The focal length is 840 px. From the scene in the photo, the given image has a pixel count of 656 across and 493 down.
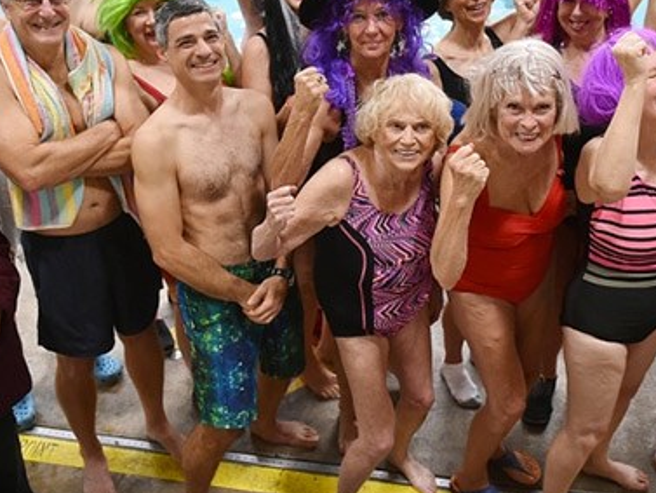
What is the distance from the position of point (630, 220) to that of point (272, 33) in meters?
1.51

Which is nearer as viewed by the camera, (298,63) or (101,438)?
(298,63)

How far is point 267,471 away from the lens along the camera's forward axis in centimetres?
356

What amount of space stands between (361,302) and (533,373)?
801 millimetres

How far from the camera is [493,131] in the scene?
2557mm

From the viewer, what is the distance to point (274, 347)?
10.3 feet

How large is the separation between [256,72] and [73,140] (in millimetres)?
747

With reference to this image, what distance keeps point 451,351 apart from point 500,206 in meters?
1.30

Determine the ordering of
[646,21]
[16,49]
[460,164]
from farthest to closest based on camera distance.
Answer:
1. [646,21]
2. [16,49]
3. [460,164]

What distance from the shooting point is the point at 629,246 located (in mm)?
2593

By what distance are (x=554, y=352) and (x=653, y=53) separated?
1.40 metres

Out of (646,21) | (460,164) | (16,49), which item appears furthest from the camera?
(646,21)

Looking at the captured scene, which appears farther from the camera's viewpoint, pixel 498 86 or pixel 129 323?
pixel 129 323

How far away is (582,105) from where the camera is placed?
269 centimetres

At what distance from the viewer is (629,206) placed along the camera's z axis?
255 centimetres

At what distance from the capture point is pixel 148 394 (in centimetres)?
348

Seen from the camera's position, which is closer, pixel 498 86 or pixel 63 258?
pixel 498 86

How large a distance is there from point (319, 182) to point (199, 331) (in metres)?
0.72

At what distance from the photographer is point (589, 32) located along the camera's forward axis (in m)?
2.96

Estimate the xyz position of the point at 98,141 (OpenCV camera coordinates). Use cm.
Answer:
(-75, -35, 282)

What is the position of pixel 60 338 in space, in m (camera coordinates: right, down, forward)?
(-0.95, 0.32, 3.10)

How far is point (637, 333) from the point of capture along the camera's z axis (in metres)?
2.71

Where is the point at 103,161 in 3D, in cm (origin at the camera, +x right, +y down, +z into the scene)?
(-74, -29, 285)
